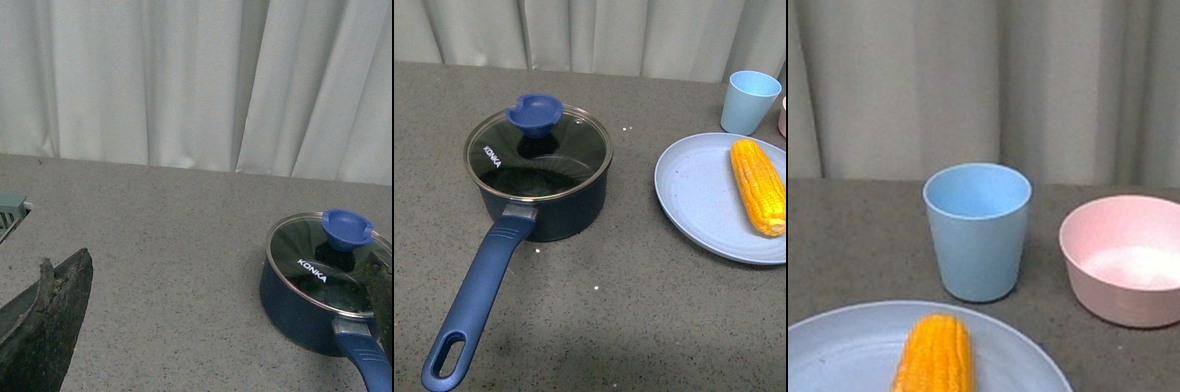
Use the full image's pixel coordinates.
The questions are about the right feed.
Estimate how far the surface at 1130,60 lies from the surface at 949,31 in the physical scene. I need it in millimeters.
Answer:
170 mm
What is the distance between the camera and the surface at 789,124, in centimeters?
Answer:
69.6 cm
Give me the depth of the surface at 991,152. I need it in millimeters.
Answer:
712 mm
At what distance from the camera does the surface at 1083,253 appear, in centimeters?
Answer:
58.6 cm
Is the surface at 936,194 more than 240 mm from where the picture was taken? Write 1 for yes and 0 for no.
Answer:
1
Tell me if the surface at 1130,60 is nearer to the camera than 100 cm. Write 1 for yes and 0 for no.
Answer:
1
